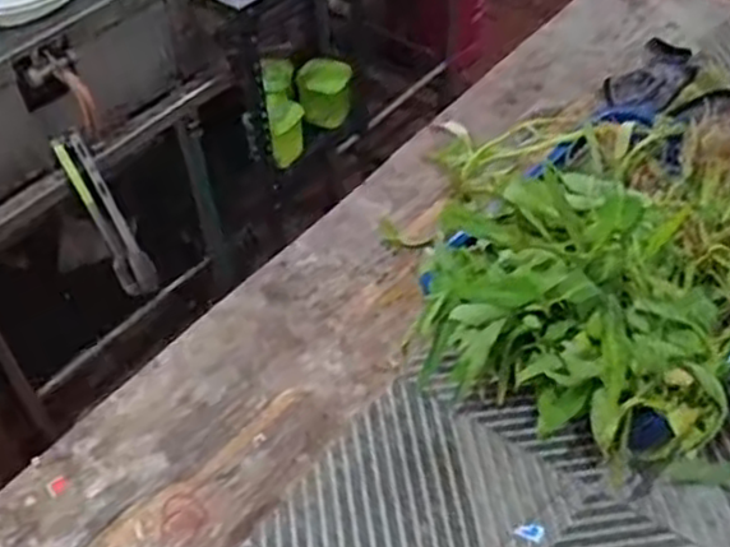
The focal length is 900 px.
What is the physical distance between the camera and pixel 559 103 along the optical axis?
1.026m

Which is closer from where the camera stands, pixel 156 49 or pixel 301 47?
pixel 156 49

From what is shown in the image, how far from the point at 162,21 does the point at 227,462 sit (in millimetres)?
948

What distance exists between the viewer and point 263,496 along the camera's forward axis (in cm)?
71.9

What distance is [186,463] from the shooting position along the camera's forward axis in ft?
2.457

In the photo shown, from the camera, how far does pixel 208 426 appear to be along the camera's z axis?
0.779m

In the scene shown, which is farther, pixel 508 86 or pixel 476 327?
pixel 508 86

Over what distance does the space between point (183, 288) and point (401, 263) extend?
1.167 metres

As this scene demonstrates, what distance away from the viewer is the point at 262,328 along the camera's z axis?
850 mm

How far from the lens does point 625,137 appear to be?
84.7 cm

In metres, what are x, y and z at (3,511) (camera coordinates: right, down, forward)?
(-0.294, 0.195, 0.728)

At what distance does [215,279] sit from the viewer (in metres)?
1.958

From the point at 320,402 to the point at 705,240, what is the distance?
0.363m

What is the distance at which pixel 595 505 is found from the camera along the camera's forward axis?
0.694 metres

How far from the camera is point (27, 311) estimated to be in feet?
7.703

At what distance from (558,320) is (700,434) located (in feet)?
0.418

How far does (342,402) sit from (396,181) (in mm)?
288

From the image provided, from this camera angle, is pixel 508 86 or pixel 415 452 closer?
pixel 415 452

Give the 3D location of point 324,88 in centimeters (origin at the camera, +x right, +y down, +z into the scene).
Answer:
(-7.9, -36.7, 183.8)

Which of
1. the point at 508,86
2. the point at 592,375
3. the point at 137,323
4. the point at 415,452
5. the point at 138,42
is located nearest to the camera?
the point at 592,375

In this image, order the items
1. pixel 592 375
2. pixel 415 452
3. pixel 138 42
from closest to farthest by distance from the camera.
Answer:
1. pixel 592 375
2. pixel 415 452
3. pixel 138 42

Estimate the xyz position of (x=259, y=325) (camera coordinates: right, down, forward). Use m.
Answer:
(-0.099, 0.050, 0.852)

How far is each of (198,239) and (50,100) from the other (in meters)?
0.585
